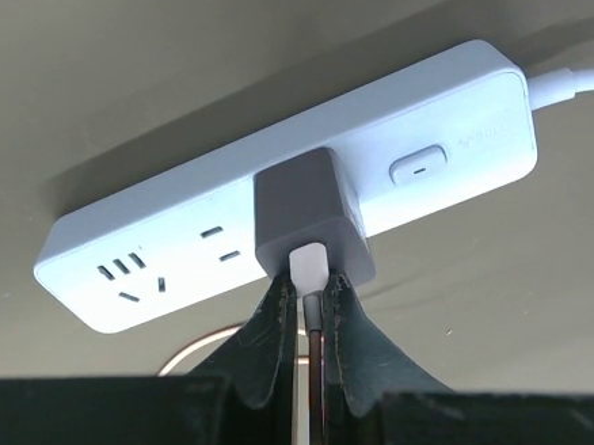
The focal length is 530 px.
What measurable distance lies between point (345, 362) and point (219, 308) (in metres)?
0.168

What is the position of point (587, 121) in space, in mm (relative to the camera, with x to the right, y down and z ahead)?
(108, -38, 193)

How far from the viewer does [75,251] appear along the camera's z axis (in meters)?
0.181

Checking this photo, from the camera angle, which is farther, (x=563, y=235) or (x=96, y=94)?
(x=563, y=235)

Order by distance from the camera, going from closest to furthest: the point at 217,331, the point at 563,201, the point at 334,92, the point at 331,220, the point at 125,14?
the point at 331,220
the point at 125,14
the point at 334,92
the point at 563,201
the point at 217,331

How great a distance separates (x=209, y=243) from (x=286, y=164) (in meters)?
0.042

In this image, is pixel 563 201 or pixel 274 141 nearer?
pixel 274 141

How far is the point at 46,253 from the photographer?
18.6 centimetres

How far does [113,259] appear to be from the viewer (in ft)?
0.605

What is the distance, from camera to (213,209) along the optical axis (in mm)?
173

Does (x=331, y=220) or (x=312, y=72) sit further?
(x=312, y=72)

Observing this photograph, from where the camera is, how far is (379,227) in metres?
0.184

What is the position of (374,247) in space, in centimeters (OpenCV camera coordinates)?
(3.3, 1.1, 22.7)

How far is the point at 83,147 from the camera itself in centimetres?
18.4

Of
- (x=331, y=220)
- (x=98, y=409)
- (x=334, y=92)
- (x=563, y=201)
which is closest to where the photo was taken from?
(x=98, y=409)

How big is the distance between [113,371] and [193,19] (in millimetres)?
186

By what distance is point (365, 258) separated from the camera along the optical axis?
144mm

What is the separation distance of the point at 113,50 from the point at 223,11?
36 millimetres

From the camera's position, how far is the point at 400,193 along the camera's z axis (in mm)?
175

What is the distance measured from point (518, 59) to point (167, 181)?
12.6 centimetres

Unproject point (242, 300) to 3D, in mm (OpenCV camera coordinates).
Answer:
(-25, 35, 242)

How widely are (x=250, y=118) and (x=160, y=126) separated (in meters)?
0.031

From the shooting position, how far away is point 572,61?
176 mm
